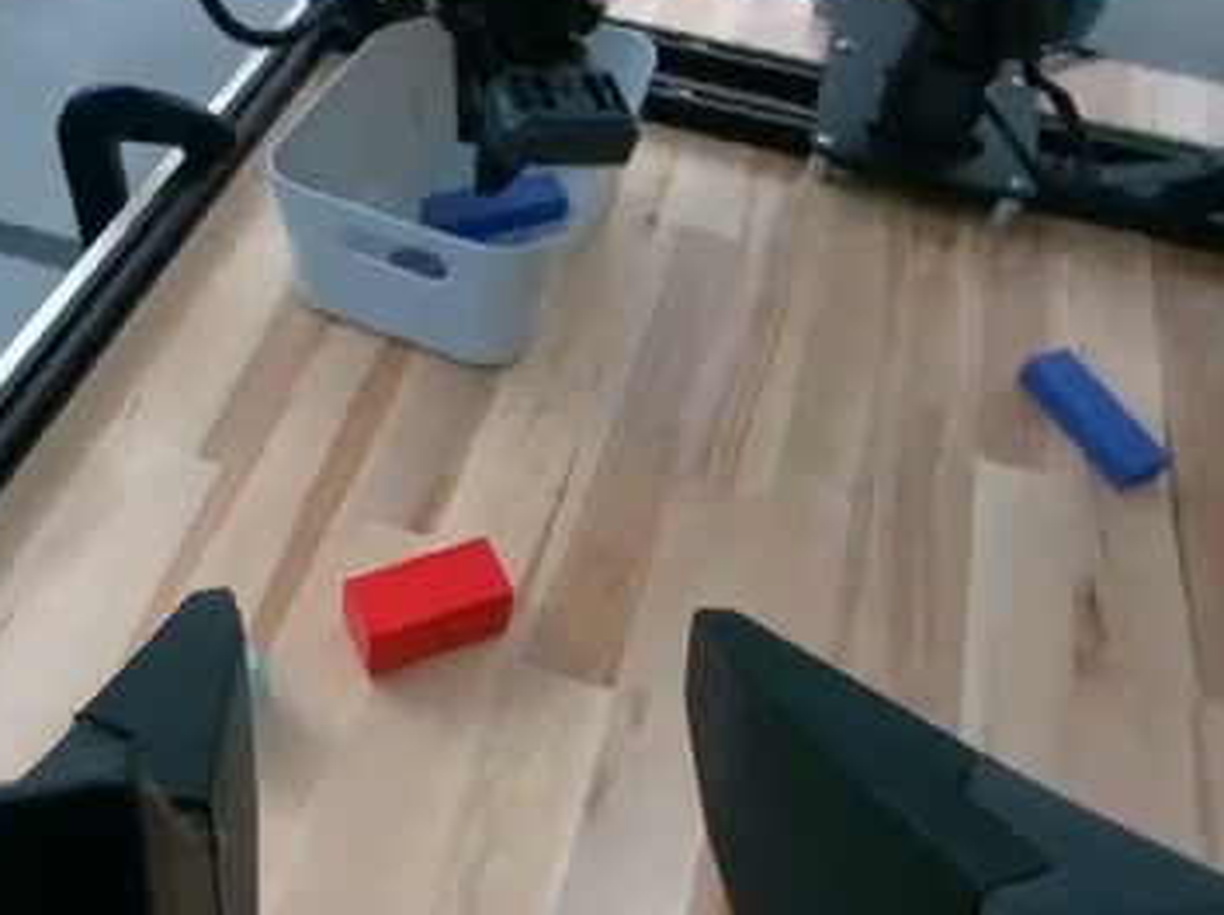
- For this image, determine the depth of the red block. Answer in mm. A rough figure will do.
- 426 mm
- Along its longest axis, how long is the red block? Answer in mm. A rough figure will do.
- 64 mm
- What's the grasp width for the red block? Answer in mm. A rough figure will do.
- 40 mm
